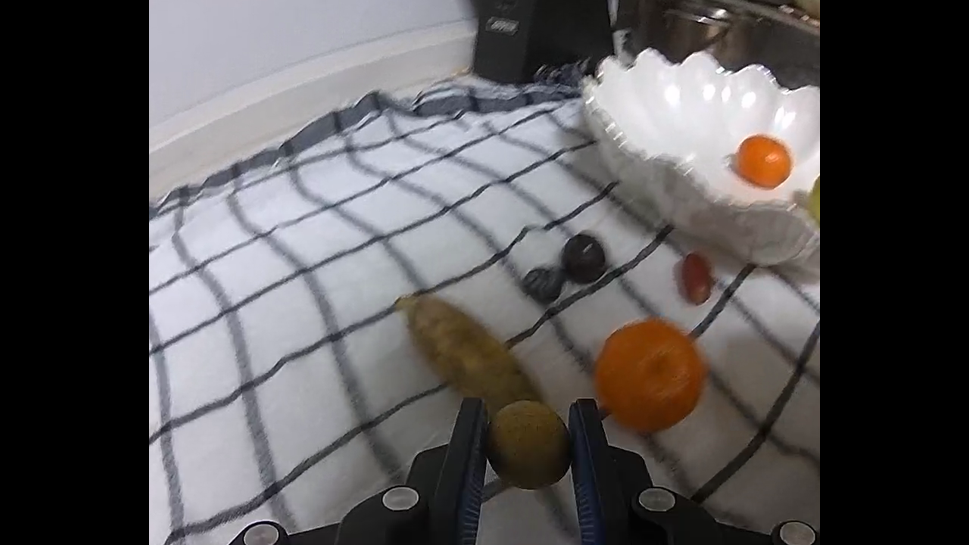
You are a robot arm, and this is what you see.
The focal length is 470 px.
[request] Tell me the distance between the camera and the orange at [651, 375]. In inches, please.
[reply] 6.9
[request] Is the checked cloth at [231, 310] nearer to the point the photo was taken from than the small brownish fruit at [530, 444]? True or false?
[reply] false
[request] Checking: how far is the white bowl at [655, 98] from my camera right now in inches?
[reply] 15.1
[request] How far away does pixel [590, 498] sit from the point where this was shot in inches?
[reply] 3.0
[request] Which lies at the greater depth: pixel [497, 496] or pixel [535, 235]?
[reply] pixel [535, 235]
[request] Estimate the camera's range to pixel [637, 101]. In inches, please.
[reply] 14.7
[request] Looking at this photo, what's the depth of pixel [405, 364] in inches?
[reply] 8.9
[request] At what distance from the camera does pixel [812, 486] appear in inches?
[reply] 6.2
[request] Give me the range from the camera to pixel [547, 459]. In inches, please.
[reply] 4.2
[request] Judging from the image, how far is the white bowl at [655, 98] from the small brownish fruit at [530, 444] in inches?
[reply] 14.5
